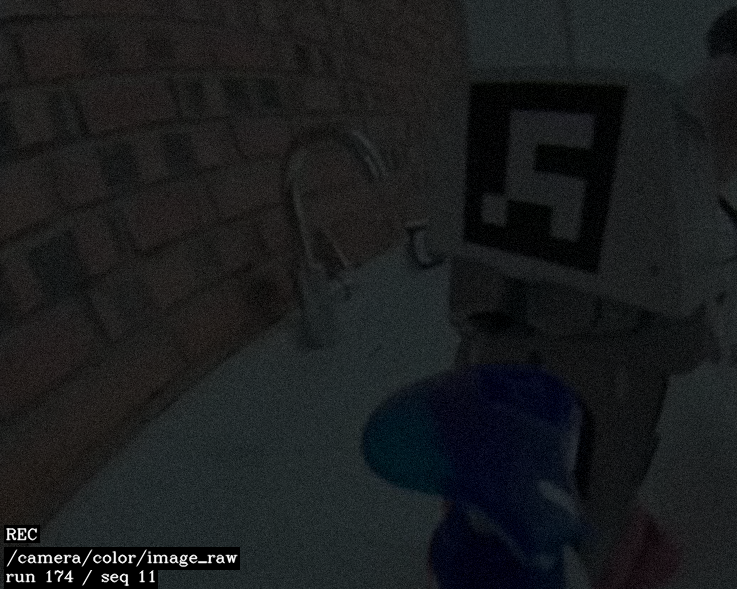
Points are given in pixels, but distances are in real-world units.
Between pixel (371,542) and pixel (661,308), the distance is twenty-four centimetres.
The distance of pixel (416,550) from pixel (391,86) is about one hundred one centimetres.
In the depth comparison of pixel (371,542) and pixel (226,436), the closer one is pixel (371,542).
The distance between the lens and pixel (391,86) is one hundred two centimetres.
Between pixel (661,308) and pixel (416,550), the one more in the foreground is pixel (661,308).
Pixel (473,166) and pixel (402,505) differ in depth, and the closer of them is pixel (473,166).
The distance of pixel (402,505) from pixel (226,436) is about twenty-two centimetres.
